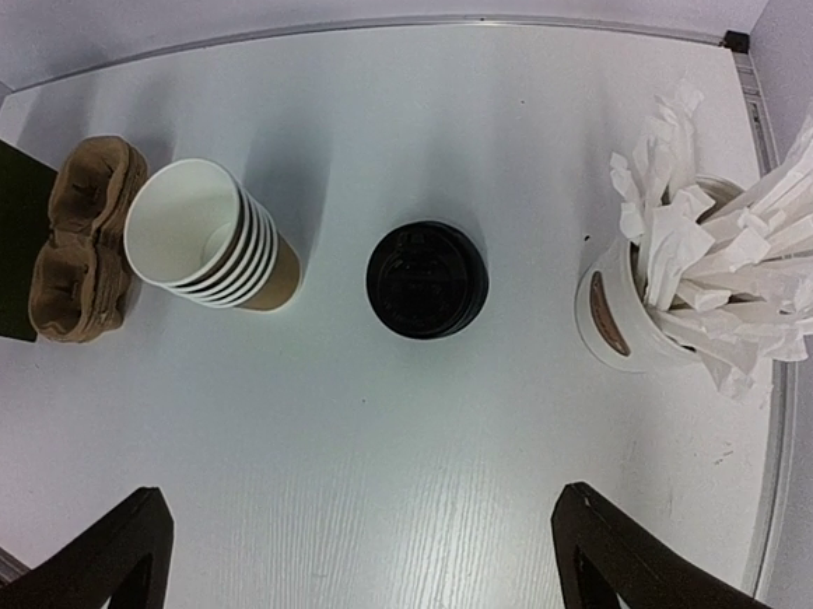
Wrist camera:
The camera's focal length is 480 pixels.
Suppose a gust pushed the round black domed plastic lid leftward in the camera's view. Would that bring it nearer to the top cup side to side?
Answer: yes
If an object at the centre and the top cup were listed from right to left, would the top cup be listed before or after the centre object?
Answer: after
